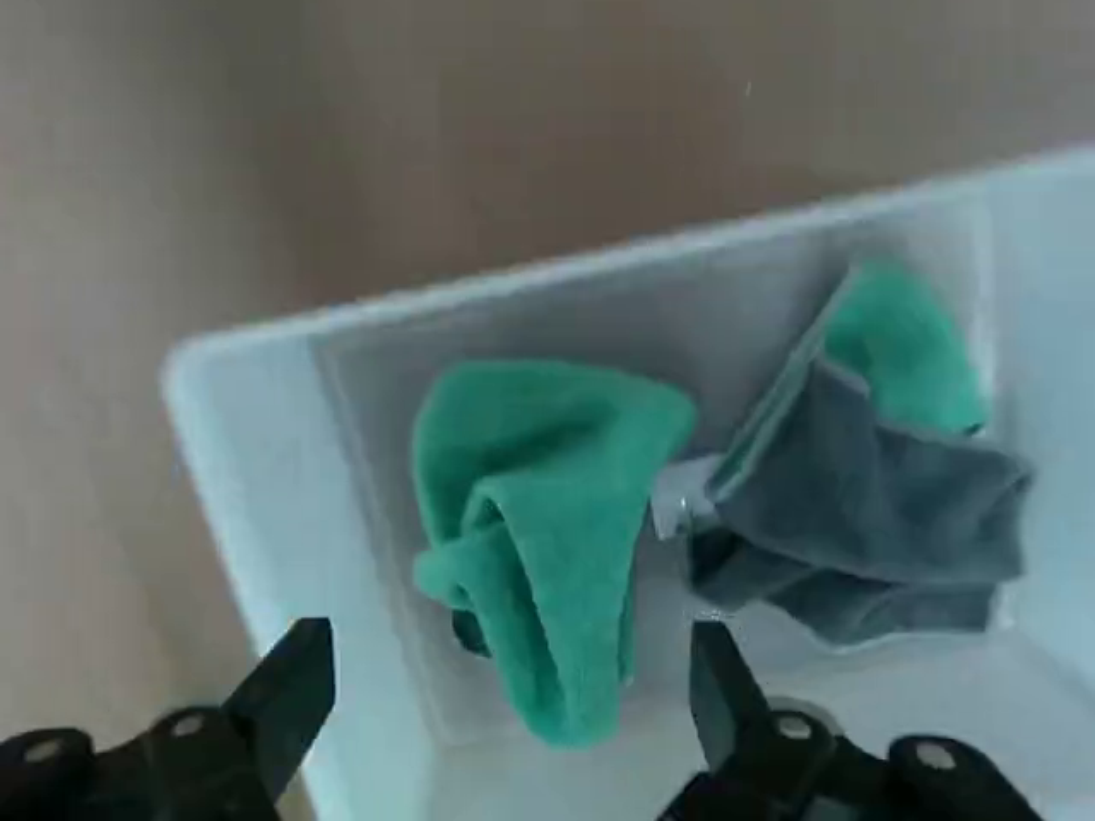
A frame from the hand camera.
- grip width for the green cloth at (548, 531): 8.7cm.
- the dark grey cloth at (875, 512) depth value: 26.1cm.
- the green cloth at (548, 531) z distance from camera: 24.8cm.
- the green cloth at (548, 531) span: 12.3cm.
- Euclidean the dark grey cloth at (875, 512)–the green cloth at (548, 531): 13.0cm.
